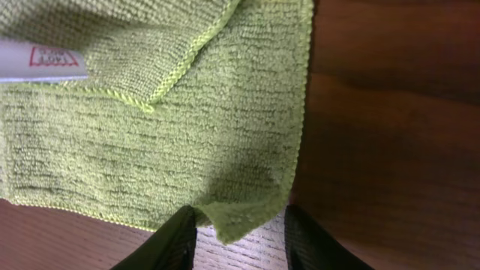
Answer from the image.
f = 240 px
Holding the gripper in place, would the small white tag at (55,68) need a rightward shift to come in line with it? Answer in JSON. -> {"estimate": true}
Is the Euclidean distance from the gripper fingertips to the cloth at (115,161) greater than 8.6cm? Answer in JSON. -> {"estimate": false}
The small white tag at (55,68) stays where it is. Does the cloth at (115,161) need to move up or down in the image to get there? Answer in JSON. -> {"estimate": "up"}
